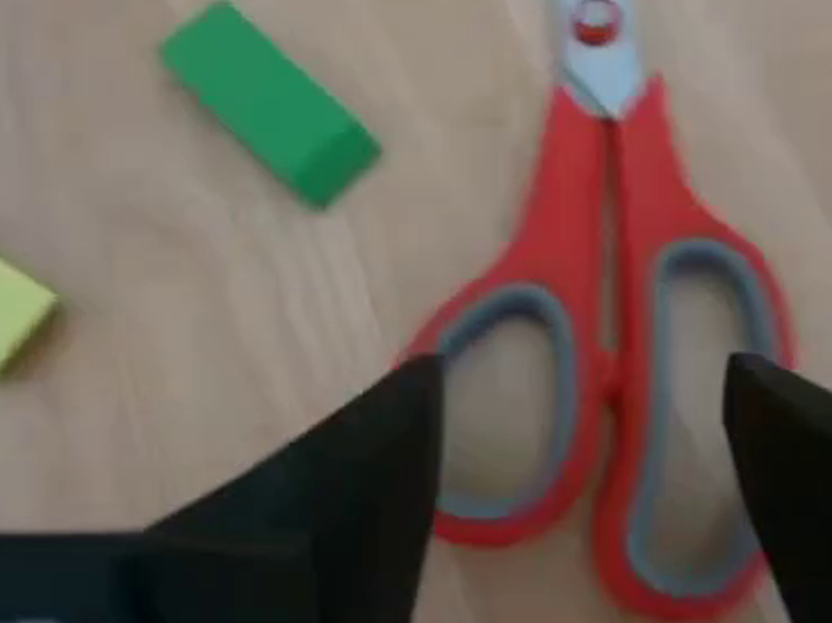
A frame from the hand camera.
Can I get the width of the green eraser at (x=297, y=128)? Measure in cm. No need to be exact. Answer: Best guess: 2cm.
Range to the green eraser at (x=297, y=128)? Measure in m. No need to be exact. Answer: Depth: 0.15m.
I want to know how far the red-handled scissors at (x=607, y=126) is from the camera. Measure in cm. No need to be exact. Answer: 15cm, roughly.
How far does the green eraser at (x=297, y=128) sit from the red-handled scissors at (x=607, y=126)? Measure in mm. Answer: Looks like 62mm.
